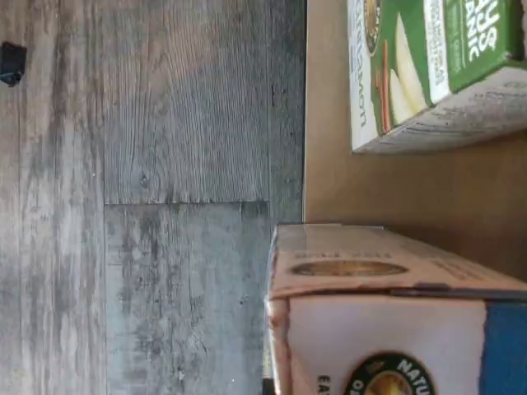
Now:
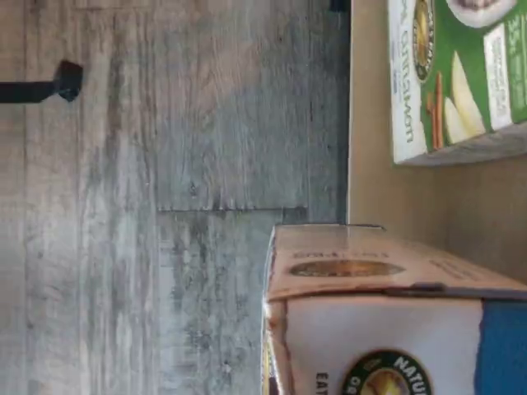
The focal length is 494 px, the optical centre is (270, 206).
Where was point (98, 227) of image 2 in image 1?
[41, 222]
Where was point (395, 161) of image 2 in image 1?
[353, 149]
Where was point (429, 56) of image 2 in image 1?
[376, 23]
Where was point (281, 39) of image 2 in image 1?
[239, 16]
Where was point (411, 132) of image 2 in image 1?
[364, 114]
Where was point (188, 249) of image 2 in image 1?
[139, 246]
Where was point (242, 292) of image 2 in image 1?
[197, 292]
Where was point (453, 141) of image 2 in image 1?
[398, 121]
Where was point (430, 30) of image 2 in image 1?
out of view
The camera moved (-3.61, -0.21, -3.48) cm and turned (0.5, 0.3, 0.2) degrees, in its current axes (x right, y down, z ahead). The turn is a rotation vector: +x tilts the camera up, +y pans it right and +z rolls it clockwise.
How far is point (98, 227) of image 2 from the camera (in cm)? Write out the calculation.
Match in image 1: (41, 222)
Lens distortion: small
Without the rotation = (41, 222) rotated by (-0.5, -0.3, -0.2) degrees = (38, 227)
Parallax in x = 38 - 98 = -60 px
Pixels from centre = 38 - 270 = -232 px
Depth = (focal length * move right - pixels from centre * move ahead) / parallax = (494 * (-3.61) - (-232) * (-3.48)) / (-60) = (-1783.34 - 807.36) / (-60) = -2590.7 / (-60) = 43.2 cm
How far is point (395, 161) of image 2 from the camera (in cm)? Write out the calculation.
Match in image 1: (353, 149)
Lens distortion: small
Without the rotation = (353, 149) rotated by (-0.5, -0.3, -0.2) degrees = (350, 153)
Parallax in x = 350 - 395 = -45 px
Pixels from centre = 350 - 270 = 80 px
Depth = (focal length * move right - pixels from centre * move ahead) / parallax = (494 * (-3.61) - 80 * (-3.48)) / (-45) = (-1783.34 - (-278.4)) / (-45) = -1504.94 / (-45) = 33.4 cm
